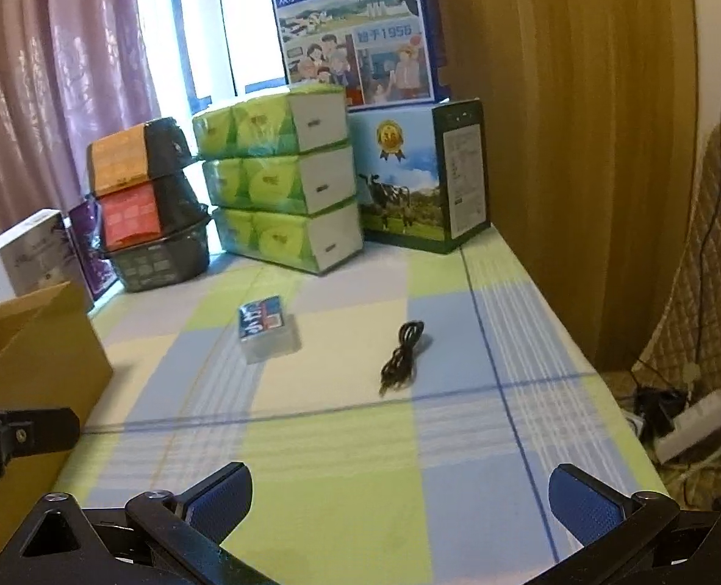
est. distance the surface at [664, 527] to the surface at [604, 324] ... 938 millimetres
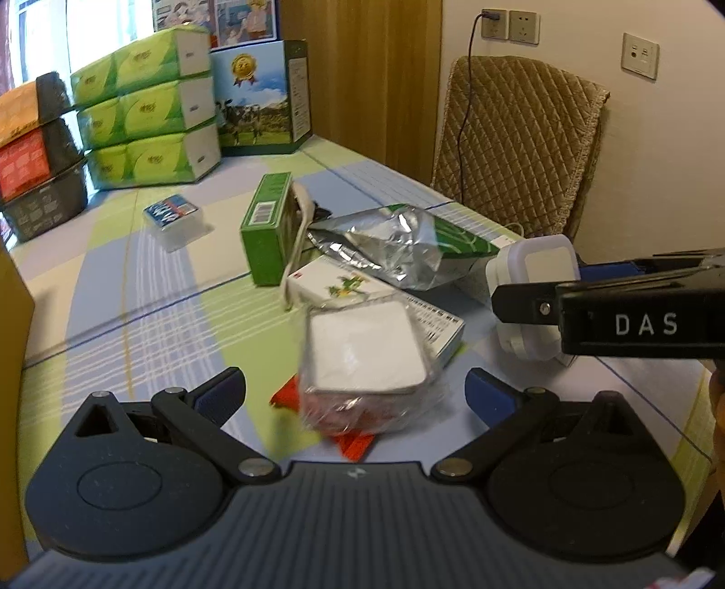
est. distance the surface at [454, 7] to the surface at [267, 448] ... 1043 millimetres
